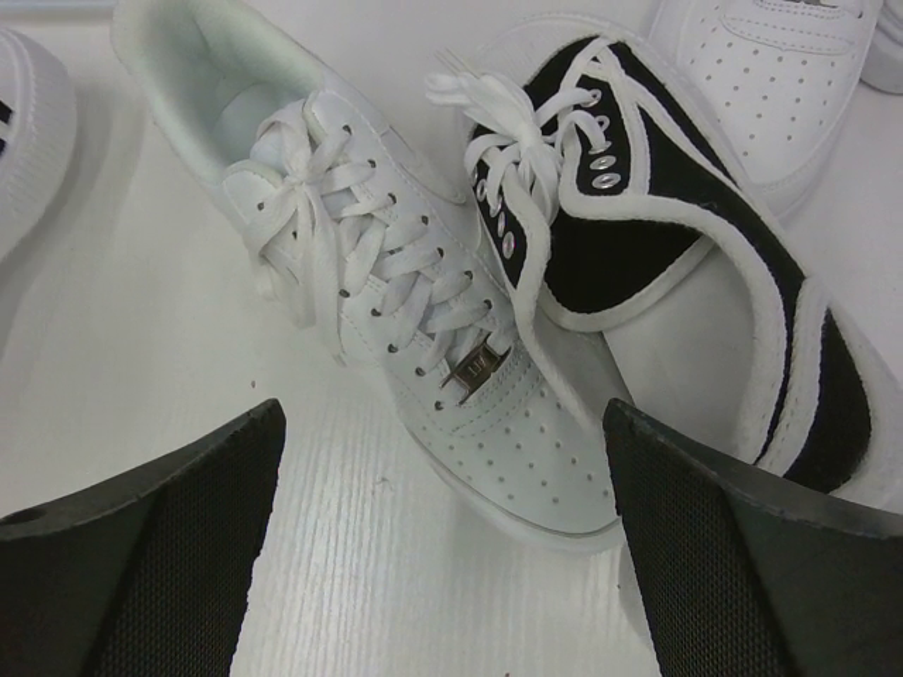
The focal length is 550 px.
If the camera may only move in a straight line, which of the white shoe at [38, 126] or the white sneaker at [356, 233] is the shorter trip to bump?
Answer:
the white sneaker
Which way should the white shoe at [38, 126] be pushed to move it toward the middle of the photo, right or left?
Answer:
right
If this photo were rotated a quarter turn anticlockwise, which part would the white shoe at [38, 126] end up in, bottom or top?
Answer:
bottom
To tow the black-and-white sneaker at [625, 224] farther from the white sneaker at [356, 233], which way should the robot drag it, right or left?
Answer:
right
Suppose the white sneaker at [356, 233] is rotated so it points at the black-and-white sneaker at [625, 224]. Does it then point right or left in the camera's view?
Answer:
right
